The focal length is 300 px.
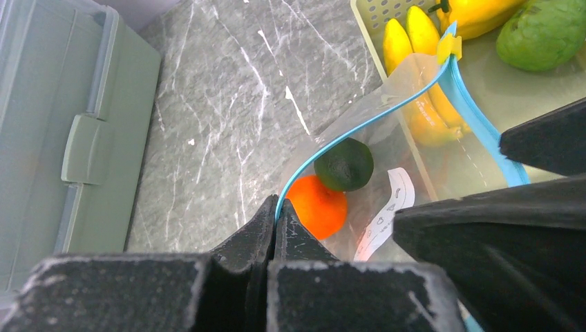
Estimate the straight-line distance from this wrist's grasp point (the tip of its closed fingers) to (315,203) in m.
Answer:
0.176

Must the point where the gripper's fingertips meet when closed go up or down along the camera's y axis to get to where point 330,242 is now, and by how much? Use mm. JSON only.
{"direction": "down", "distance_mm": 75}

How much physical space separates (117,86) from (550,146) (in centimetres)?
49.8

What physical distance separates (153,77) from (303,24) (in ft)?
0.892

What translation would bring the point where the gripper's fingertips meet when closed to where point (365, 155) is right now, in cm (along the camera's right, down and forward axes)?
(7.8, -3.0, 14.4)

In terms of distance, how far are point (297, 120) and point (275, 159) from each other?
0.208 ft

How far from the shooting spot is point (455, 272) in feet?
0.277

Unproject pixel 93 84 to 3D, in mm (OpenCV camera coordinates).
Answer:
(-277, -116, 412)

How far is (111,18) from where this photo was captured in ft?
1.391

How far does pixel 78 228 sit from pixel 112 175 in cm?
8.6

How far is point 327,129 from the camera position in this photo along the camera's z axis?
1.308 feet

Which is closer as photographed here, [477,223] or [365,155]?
[477,223]

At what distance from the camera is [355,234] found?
0.363 metres

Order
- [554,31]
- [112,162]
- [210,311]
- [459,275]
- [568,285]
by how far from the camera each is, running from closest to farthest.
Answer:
[210,311], [568,285], [459,275], [554,31], [112,162]

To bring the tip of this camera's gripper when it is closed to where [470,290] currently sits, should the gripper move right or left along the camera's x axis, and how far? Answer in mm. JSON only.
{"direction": "right", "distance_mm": 56}

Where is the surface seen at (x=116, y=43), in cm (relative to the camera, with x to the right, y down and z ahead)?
(-25.5, -18.0, 42.9)

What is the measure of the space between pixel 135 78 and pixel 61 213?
22.5 cm

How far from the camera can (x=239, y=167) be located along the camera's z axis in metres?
0.445

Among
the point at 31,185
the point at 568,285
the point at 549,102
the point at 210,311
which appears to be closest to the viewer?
the point at 210,311

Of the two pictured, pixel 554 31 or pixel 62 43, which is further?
pixel 62 43

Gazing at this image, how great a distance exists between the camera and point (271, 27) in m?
0.465

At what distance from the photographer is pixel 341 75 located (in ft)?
1.351

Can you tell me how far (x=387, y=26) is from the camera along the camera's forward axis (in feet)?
1.132

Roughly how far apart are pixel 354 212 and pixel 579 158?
0.851ft

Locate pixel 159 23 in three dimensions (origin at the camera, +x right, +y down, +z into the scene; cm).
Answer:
(-24.9, -27.1, 55.4)

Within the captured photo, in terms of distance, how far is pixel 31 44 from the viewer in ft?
1.165

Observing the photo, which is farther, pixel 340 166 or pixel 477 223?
pixel 340 166
